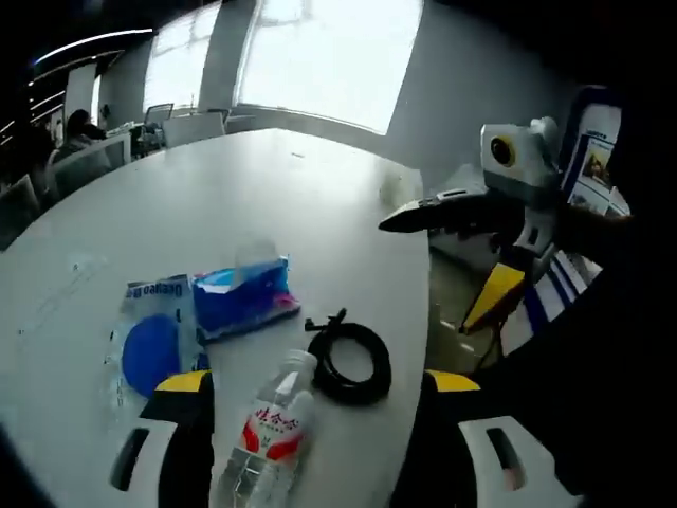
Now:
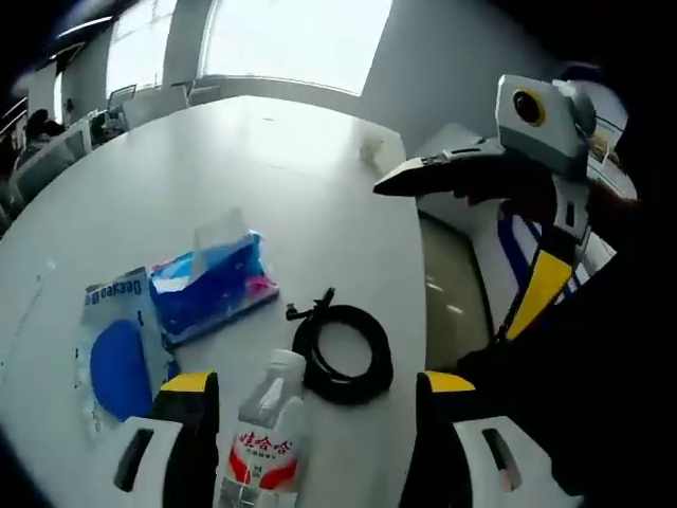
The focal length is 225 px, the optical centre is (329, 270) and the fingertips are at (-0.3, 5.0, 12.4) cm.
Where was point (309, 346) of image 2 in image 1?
[322, 356]
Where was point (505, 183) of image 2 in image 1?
[489, 221]
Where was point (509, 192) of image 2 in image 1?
[493, 226]
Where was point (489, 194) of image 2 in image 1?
[477, 229]
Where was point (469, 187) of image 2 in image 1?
[457, 224]
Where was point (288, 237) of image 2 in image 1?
[312, 264]
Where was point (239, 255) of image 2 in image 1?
[270, 275]
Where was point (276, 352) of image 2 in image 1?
[294, 353]
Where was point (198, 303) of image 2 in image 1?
[232, 309]
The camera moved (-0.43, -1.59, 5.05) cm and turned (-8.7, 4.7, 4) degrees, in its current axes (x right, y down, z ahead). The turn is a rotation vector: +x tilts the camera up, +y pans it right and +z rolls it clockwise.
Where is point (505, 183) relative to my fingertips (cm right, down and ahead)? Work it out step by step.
Same point in image 1: (489, 221)
Lens distortion: too large to triangulate
Estimated depth ≈ 13.5 cm
Right of the camera ≈ 14.7 cm
Down from the camera ≈ -7.2 cm
Offset = (right, down, depth) - fingertips = (14.7, -7.2, 13.5) - (-0.3, 5.0, 12.4) = (15.0, -12.2, 1.1) cm
If I closed now, would that point be between the fingertips? no
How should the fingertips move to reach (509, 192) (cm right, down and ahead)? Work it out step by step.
Same point in image 1: (493, 226)
Lens distortion: too large to triangulate
Estimated depth ≈ 13.9 cm
Right of the camera ≈ 15.5 cm
Down from the camera ≈ -6.7 cm
Offset = (right, down, depth) - fingertips = (15.5, -6.7, 13.9) - (-0.3, 5.0, 12.4) = (15.8, -11.7, 1.5) cm
If I closed now, would that point be between the fingertips? no
